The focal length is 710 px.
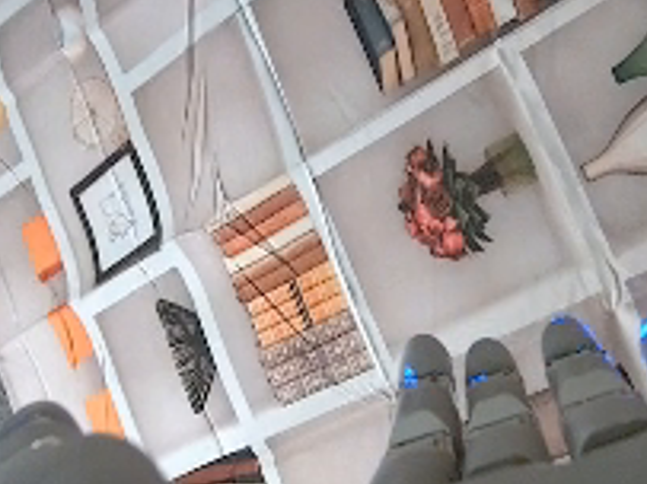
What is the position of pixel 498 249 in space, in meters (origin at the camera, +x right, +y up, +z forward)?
(0.145, -0.008, 0.591)

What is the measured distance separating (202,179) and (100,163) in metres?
0.128

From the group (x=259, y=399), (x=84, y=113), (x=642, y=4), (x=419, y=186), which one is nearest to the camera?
(x=642, y=4)

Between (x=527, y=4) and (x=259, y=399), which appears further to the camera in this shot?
(x=259, y=399)

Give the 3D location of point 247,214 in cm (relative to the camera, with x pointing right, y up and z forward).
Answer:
(-7.4, 2.2, 67.5)

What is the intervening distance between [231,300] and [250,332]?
0.035 metres

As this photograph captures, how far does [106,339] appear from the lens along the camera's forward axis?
2.473ft

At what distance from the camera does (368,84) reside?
2.061 feet

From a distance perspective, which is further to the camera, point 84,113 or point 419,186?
point 84,113

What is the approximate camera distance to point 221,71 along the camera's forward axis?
687 mm

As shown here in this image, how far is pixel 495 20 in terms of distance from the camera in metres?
0.577

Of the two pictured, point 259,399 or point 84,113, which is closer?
point 259,399

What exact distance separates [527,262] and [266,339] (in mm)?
253

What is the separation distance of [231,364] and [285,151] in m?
0.201

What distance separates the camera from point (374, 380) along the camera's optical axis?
64.0 cm

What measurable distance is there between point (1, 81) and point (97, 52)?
0.448ft

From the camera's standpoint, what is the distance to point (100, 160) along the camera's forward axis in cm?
74.7

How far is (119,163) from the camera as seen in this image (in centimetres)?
73.8

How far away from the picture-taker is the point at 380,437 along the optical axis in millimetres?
642

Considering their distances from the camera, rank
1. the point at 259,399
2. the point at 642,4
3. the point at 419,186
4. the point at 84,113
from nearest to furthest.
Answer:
the point at 642,4 < the point at 419,186 < the point at 259,399 < the point at 84,113

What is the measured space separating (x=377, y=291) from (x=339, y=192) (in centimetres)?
8.9

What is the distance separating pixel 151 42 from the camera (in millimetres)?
716

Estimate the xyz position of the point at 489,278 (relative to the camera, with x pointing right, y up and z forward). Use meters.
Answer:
(0.139, -0.030, 0.596)
